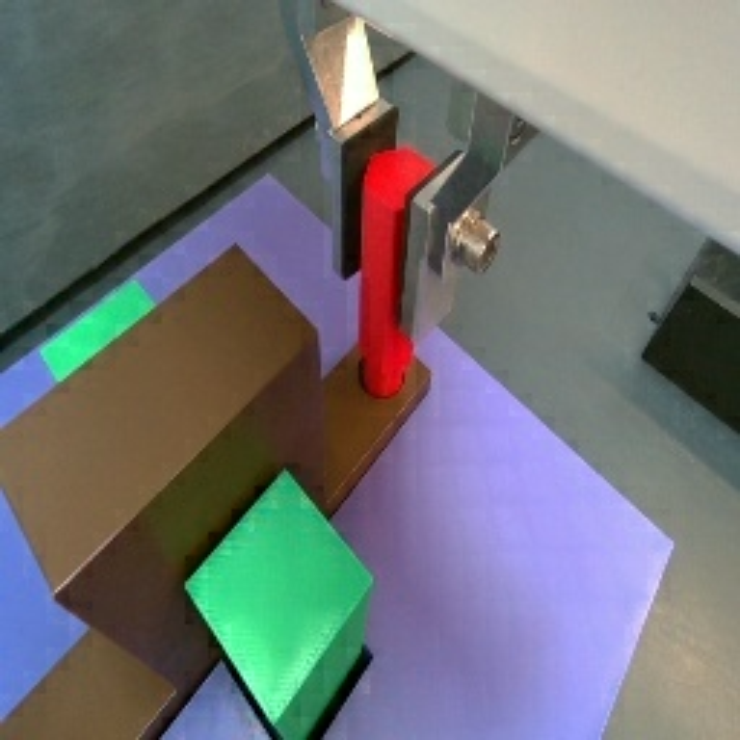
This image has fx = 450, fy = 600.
Prompt: From the camera's point of view, is the board at pixel (x=171, y=435) more than 20 centimetres away?
Response: No.

Prompt: Could you work out the distance between the board at pixel (x=171, y=435) and the red peg at pixel (x=377, y=267), in centimeters? Round it. Write numbers in words.
Response: Eight centimetres.

Prompt: Depth check: which is nearer the camera, the red peg at pixel (x=377, y=267) or the surface at (x=125, y=553)?
Response: The surface at (x=125, y=553).

Prompt: So how far away from us is the surface at (x=452, y=602) in this picture, in centimeters? Round it. Write numbers in words.
Response: Fifteen centimetres.

